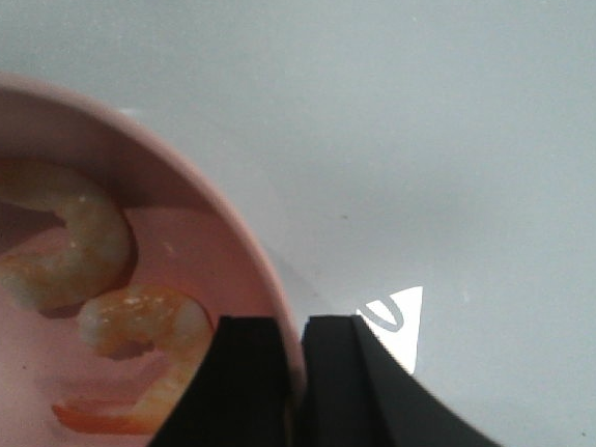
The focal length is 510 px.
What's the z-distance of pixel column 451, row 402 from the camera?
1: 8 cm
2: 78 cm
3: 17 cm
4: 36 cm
3

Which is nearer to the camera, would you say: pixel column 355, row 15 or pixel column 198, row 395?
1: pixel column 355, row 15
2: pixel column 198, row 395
2

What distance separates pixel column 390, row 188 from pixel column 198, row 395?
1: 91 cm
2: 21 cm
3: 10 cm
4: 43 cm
3

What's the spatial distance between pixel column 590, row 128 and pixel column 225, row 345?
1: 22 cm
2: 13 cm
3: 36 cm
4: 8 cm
2

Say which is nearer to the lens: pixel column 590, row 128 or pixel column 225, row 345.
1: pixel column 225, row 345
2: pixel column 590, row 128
1

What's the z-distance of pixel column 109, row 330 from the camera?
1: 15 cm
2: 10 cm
1

